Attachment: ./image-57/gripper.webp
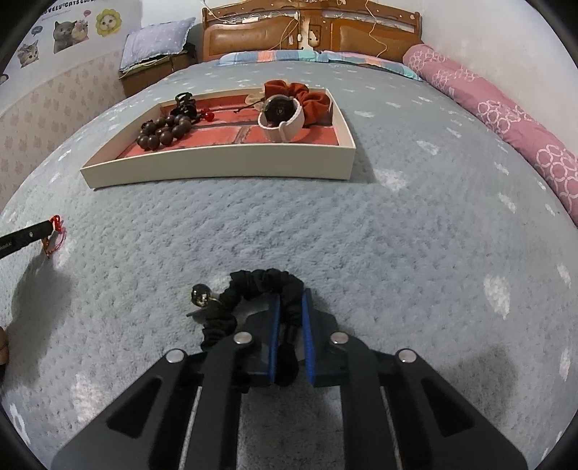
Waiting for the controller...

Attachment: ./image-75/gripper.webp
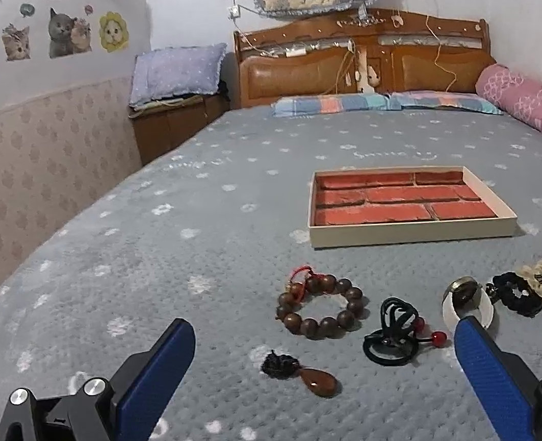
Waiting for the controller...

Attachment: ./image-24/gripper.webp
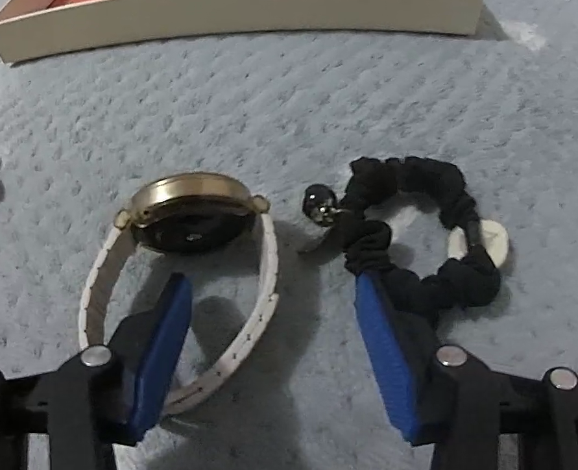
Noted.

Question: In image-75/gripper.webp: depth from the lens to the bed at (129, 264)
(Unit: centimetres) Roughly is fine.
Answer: 48cm

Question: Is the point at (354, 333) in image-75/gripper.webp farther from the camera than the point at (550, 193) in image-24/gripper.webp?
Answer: Yes

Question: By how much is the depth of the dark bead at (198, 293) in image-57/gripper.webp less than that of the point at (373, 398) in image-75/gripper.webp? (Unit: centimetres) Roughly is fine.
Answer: 11cm

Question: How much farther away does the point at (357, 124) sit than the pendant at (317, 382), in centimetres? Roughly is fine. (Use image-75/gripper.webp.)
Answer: 100cm

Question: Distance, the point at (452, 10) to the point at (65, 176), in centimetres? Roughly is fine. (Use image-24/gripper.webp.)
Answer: 23cm

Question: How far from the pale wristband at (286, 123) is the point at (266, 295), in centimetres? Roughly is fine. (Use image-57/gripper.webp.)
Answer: 18cm

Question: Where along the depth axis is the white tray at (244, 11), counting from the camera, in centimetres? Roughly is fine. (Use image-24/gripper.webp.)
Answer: 20cm

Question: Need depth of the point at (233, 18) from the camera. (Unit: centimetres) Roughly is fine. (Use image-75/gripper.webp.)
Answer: 195cm

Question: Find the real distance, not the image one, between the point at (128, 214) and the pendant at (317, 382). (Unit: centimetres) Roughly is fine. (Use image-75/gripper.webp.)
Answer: 59cm

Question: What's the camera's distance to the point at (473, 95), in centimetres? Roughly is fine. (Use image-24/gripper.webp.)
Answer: 18cm

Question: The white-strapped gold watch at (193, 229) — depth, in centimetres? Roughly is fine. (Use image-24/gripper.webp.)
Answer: 13cm

